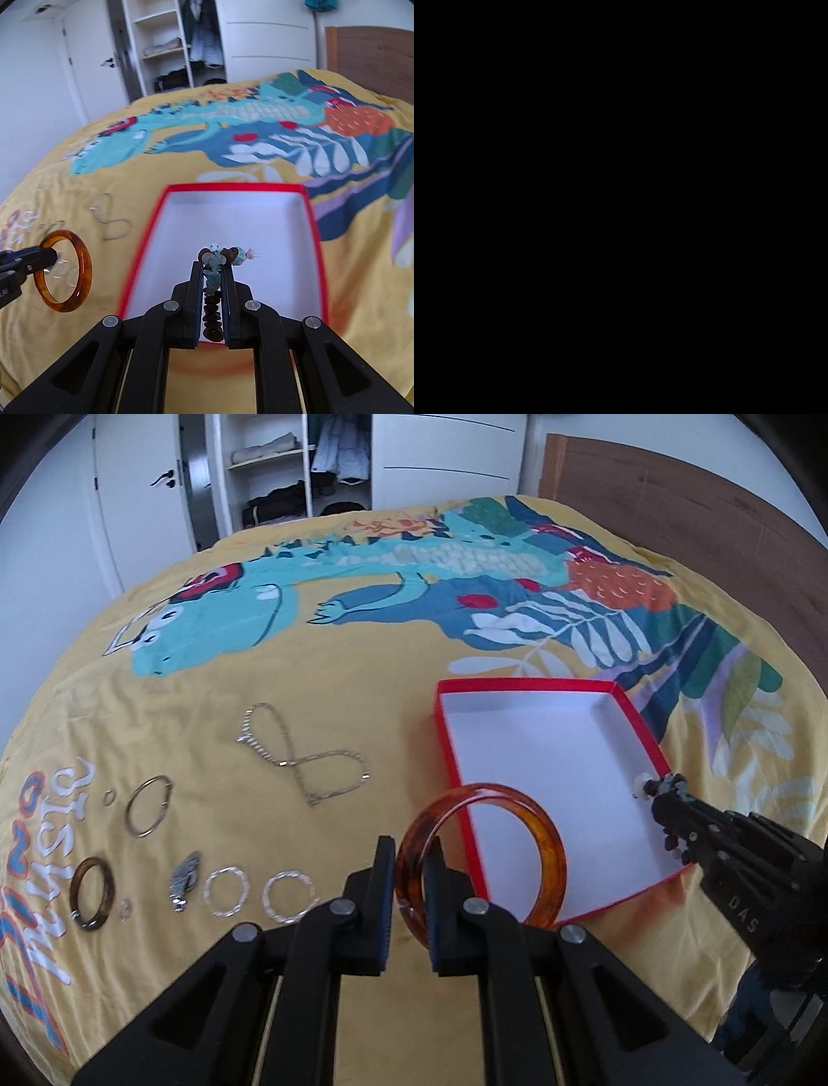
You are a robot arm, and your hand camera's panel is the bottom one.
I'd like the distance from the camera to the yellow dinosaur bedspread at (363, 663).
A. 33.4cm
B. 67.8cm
A
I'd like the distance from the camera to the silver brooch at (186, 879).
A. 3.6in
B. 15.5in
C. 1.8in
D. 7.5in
D
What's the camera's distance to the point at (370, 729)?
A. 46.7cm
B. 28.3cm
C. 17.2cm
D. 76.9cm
B
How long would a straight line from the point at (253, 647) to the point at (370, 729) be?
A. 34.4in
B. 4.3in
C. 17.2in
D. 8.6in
D
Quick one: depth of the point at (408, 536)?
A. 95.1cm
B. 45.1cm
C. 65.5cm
C
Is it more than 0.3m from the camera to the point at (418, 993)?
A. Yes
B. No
B
